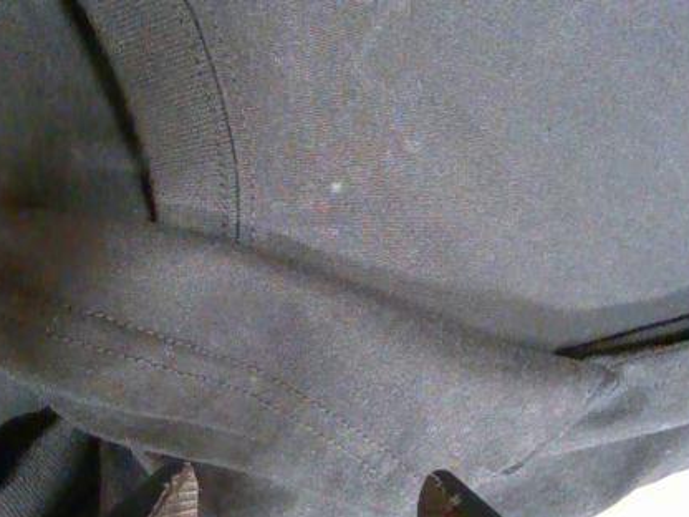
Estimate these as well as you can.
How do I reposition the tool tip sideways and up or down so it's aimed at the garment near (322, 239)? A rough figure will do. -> right: 0.00 m, up: 0.02 m
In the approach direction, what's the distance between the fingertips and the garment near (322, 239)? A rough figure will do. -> roughly 0.07 m
